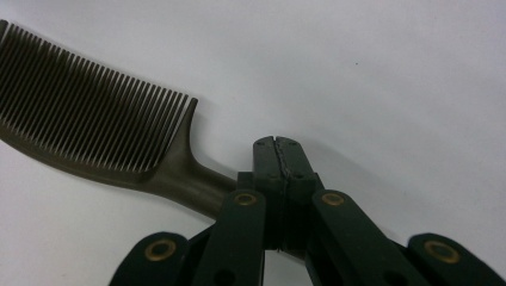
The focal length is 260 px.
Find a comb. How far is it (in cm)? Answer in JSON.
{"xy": [97, 122], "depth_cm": 11.2}
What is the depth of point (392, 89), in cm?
12.8
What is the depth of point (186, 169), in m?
0.101
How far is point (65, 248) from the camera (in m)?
0.119
